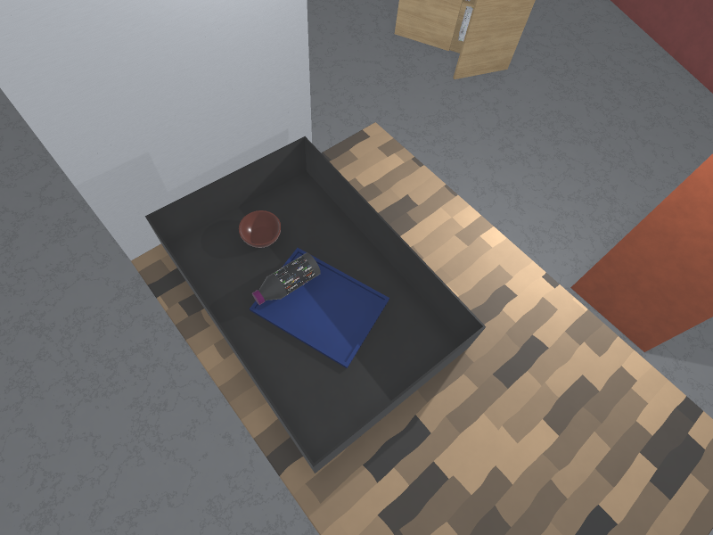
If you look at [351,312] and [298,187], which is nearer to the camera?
[351,312]

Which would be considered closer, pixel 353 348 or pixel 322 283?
pixel 353 348

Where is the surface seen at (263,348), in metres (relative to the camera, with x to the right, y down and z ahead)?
(-0.192, 0.166, 0.926)

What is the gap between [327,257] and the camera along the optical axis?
1.041m

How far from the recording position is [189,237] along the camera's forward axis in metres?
1.045

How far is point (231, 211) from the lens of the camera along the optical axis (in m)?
1.087

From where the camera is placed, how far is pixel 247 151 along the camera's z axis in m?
1.490

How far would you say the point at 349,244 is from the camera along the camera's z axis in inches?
41.79

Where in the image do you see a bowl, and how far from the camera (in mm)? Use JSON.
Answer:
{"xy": [259, 228], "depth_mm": 1063}

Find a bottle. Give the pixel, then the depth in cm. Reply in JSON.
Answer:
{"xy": [288, 279], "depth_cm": 94.3}

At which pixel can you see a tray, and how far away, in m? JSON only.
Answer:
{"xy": [326, 312], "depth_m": 0.970}

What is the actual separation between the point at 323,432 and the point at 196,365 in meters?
0.865

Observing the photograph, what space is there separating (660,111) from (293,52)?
2.065m

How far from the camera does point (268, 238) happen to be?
105.2 cm

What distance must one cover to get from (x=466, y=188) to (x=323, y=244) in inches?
45.77

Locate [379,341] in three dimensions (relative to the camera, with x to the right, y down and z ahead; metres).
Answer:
(0.048, 0.157, 0.948)

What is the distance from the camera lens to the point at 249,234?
3.447 feet

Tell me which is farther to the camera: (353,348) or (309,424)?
(353,348)

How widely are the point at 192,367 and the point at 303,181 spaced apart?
823mm

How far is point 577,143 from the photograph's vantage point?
220.4 centimetres
